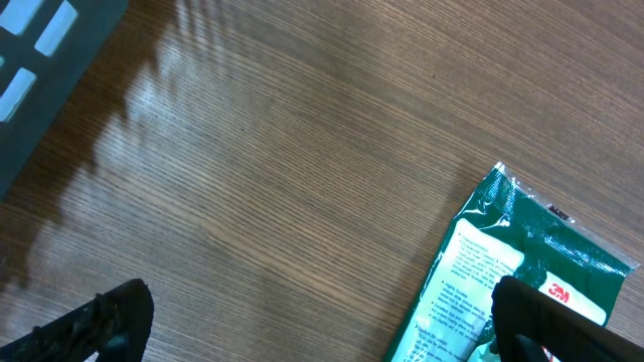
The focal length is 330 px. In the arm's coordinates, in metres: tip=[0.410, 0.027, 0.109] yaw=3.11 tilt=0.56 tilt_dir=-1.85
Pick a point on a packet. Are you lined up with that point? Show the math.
Packet: at (513, 236)
Where the gripper would land: (294, 248)
Offset right in the image ≈ 0.153 m
Offset up in the image ≈ 0.007 m
Image right, in the arm's axes = (cos(yaw), sin(yaw)) = (cos(3.11), sin(3.11)) = (-1.000, 0.032)
Image up, in the arm's axes = (-sin(yaw), cos(yaw)) = (-0.032, -1.000)
Move = offset right × image right + offset up × image up = 0.153 × (-1.000, 0.032) + 0.007 × (-0.032, -1.000) = (-0.153, -0.002) m
Target = tip + move = (0.410, 0.027) + (-0.153, -0.002) = (0.257, 0.025) m
Distance to move = √((-0.153)² + (-0.002)²) = 0.153 m
Lined up (within 0.02 m)? 0.153 ≥ 0.02, so no
